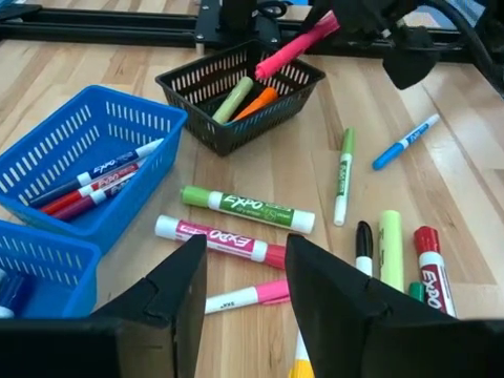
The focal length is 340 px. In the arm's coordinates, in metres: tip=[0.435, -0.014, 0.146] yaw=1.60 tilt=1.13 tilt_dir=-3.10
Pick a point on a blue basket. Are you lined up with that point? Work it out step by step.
Blue basket: pixel (108, 121)
Spot straight below the gripper: below the image
Gap right in the image ≈ -0.128 m
Gap up in the image ≈ 0.241 m
Image right, in the arm's axes = (cos(yaw), sin(yaw)) = (cos(1.60), sin(1.60)) = (-0.029, 1.000)
Image up, in the arm's axes = (-sin(yaw), cos(yaw)) = (-1.000, -0.029)
Move = gap right * image right + gap up * image up = -0.128 * (-0.029, 1.000) + 0.241 * (-1.000, -0.029) = (-0.237, -0.135) m
Goal = tip + move = (0.435, -0.014) + (-0.237, -0.135) = (0.198, -0.149) m
Distance to move = sqrt((-0.237)^2 + (-0.135)^2) = 0.273 m
Lined up (within 0.02 m)? 0.273 >= 0.02, so no
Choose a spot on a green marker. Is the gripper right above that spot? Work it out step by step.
Green marker: pixel (263, 211)
Spot straight below the gripper: below the image
Gap right in the image ≈ 0.026 m
Gap up in the image ≈ 0.132 m
Image right, in the arm's axes = (cos(yaw), sin(yaw)) = (cos(1.60), sin(1.60)) = (-0.029, 1.000)
Image up, in the arm's axes = (-sin(yaw), cos(yaw)) = (-1.000, -0.029)
Move = gap right * image right + gap up * image up = 0.026 * (-0.029, 1.000) + 0.132 * (-1.000, -0.029) = (-0.133, 0.022) m
Goal = tip + move = (0.435, -0.014) + (-0.133, 0.022) = (0.302, 0.008) m
Distance to move = sqrt((-0.133)^2 + 0.022^2) = 0.135 m
Lined up (within 0.02 m)? 0.135 >= 0.02, so no
